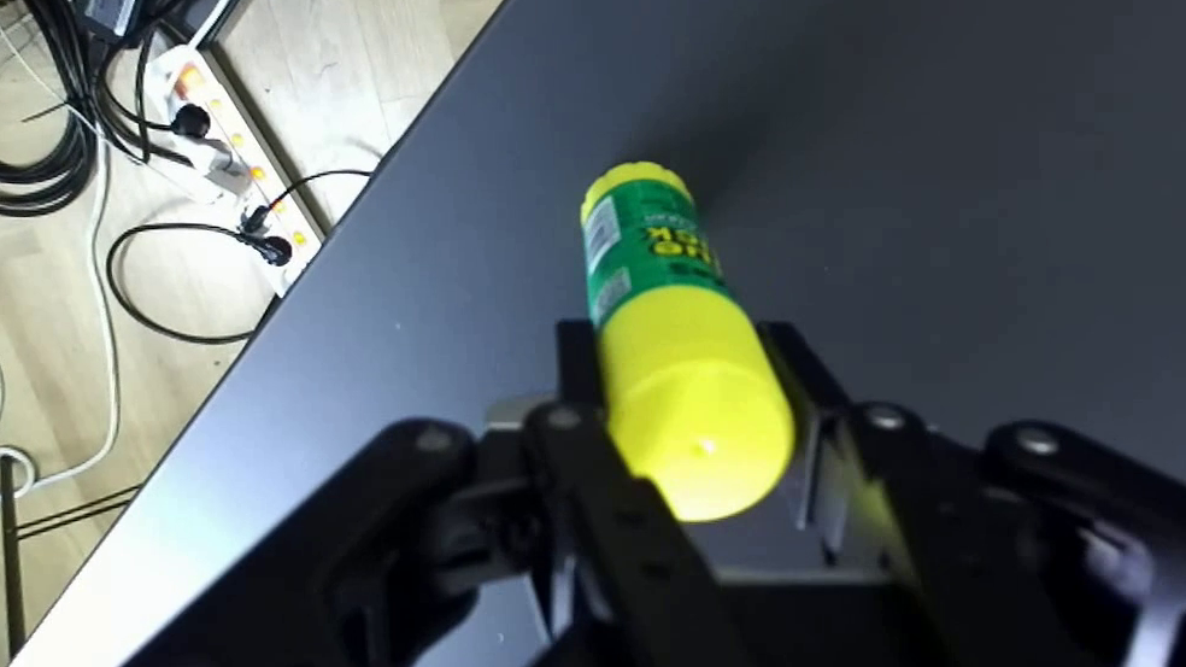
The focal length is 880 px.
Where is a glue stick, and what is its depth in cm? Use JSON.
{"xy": [700, 425], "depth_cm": 13.9}
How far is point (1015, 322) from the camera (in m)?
0.25
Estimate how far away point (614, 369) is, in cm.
14.8
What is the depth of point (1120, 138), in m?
0.23
